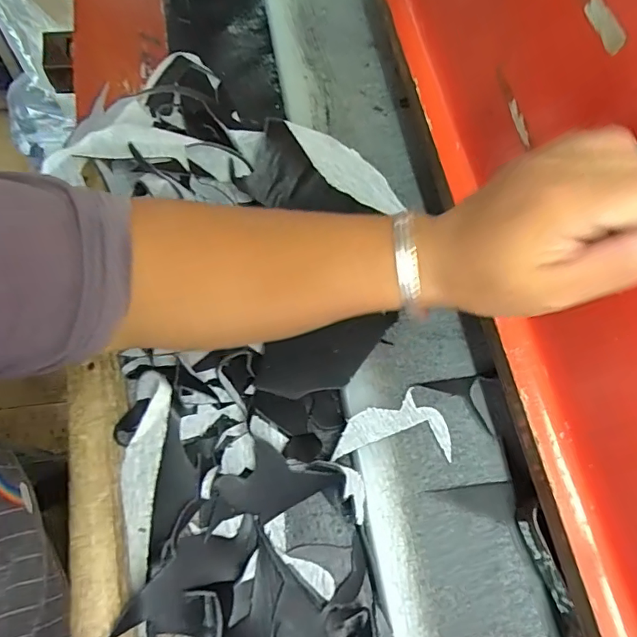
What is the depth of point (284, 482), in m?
0.415
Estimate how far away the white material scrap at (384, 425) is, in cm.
45.2
